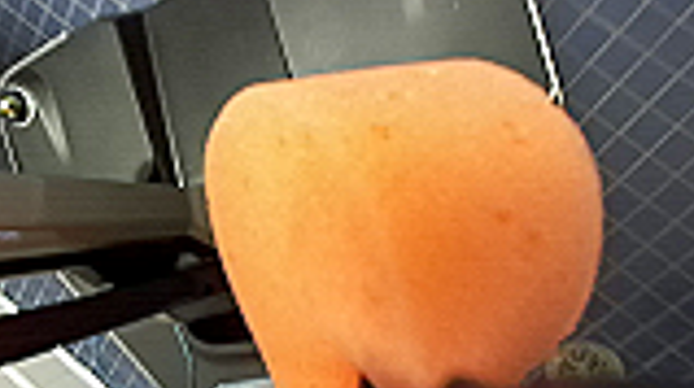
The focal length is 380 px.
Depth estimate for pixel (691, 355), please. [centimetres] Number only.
63.8

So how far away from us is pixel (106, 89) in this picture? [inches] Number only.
17.8

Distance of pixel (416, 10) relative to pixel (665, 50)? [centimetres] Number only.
43.7

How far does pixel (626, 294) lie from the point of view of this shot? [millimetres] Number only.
635

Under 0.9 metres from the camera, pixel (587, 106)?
yes

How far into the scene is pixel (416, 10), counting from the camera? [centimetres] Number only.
35.6

